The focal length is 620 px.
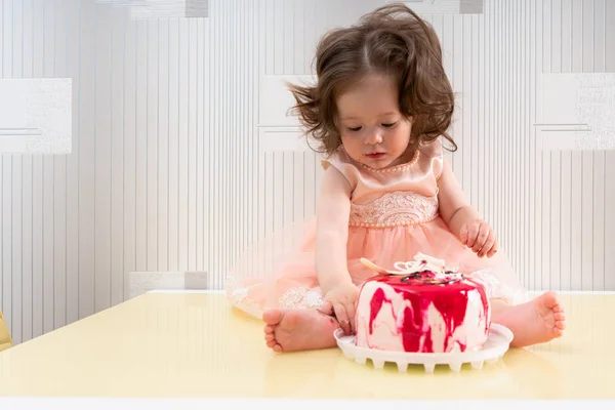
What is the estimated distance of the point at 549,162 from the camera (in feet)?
4.38

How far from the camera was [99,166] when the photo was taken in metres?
1.38

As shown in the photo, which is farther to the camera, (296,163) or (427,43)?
(296,163)

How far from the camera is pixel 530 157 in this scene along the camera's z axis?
52.4 inches

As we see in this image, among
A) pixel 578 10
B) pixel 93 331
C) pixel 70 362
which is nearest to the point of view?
pixel 70 362

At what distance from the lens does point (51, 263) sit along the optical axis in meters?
1.38

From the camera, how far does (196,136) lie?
1.37 m

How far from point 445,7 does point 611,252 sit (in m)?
0.64

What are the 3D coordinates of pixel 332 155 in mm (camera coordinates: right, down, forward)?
(45, -89, 1116)

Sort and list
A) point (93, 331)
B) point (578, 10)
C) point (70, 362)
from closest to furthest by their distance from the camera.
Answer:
point (70, 362), point (93, 331), point (578, 10)

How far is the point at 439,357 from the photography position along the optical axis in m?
0.69

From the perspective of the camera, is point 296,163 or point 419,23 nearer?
point 419,23

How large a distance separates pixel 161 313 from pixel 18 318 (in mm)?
482

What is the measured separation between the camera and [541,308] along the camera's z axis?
0.78m

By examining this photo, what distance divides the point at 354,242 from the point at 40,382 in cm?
57

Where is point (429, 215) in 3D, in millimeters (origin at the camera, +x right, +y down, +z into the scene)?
(217, 19, 1102)

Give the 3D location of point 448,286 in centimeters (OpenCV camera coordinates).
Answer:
(16, 9, 72)

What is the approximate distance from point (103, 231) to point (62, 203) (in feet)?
0.36

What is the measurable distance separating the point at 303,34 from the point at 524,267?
69cm

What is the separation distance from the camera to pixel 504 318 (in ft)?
2.71

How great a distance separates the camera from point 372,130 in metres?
1.00

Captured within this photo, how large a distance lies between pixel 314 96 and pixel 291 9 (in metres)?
0.36

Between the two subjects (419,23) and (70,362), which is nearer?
(70,362)
